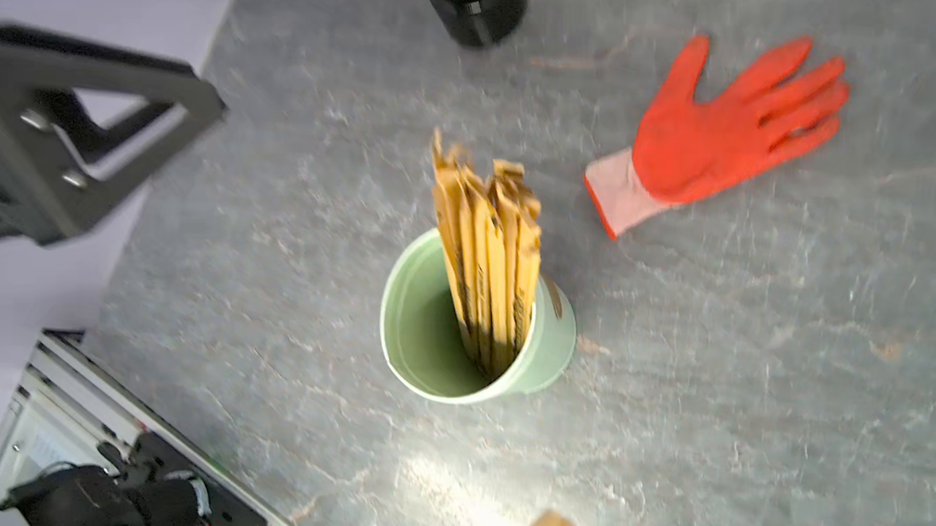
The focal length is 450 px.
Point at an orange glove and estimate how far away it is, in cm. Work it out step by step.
Pixel: (704, 146)
Opposite edges: (682, 49), (741, 181)
Apparent span = sqrt((741 - 682)**2 + (181 - 49)**2) = 145 px
True span ~ 13.0 cm
Distance = focal length * true span / apparent span = 450 * 13.0 / 145 = 40.3 cm
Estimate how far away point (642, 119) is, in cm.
42.2
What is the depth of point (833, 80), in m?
0.372
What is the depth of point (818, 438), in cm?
36.5
